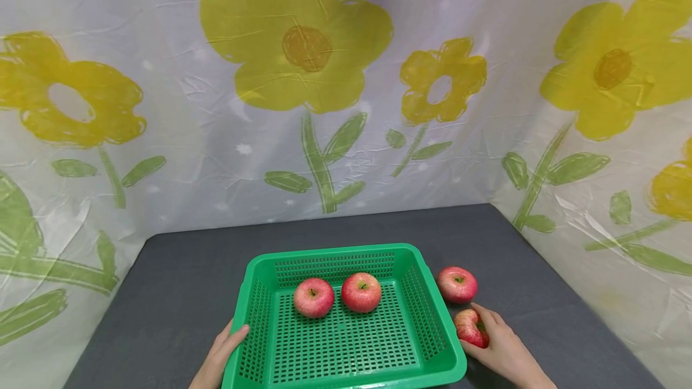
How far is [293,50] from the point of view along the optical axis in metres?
0.402

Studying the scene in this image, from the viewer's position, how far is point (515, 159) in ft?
2.287

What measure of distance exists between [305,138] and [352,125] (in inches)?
4.06

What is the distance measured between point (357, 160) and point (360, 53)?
24.9cm

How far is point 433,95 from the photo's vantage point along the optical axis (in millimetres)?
523

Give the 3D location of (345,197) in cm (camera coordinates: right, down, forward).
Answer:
(-1.6, 0.9, 70.4)

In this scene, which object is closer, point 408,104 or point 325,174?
point 408,104

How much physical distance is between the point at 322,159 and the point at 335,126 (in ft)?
0.308

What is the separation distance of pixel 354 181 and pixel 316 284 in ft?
0.939

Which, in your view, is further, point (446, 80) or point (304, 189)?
point (304, 189)

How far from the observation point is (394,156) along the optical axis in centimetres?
62.4

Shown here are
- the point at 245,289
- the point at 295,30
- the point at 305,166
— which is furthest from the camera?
the point at 305,166

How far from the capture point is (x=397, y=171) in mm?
656

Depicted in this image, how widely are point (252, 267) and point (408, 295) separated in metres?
0.320

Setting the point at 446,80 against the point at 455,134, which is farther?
the point at 455,134

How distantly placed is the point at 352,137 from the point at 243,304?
409 mm

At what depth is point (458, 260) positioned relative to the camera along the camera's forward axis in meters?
0.661

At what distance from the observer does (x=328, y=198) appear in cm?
69.8

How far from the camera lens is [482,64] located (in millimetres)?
497

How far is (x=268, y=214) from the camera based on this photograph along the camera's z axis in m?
0.706

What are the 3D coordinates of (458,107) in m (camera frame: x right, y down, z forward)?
(0.229, -0.207, 0.556)

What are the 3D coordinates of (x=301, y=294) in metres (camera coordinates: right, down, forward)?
(-0.094, 0.209, 0.493)

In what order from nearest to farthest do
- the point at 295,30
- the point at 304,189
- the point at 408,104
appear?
1. the point at 295,30
2. the point at 408,104
3. the point at 304,189
